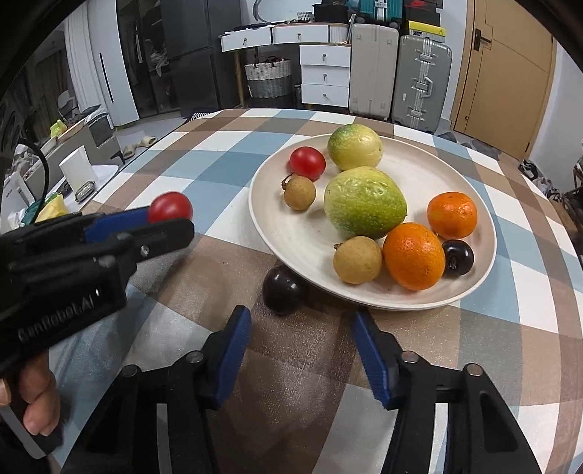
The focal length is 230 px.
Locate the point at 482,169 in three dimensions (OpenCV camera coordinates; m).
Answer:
(0.273, -0.106, 0.243)

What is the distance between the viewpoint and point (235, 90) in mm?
1718

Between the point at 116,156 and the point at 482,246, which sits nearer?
the point at 482,246

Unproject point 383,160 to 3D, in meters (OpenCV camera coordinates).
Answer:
(0.095, -0.081, 0.222)

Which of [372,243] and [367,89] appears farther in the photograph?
[367,89]

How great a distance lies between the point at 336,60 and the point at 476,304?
1623mm

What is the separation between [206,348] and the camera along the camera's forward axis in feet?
0.26

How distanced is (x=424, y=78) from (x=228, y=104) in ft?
5.09

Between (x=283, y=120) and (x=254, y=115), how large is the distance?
0.07 meters

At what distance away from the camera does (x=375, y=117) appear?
1396mm

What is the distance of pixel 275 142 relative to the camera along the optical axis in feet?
0.92

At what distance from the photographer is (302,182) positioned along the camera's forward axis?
0.550ft

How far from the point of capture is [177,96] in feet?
5.63

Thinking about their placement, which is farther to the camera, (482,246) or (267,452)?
(482,246)

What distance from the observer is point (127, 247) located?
0.09 meters

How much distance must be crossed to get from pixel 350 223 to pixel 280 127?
0.805 ft

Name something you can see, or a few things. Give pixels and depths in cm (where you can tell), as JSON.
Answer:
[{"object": "loose plum", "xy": [282, 291], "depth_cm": 11.7}, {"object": "cream plate", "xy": [485, 230], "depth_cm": 13.5}, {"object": "checked table", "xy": [536, 334]}]

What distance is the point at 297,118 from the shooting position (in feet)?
1.11
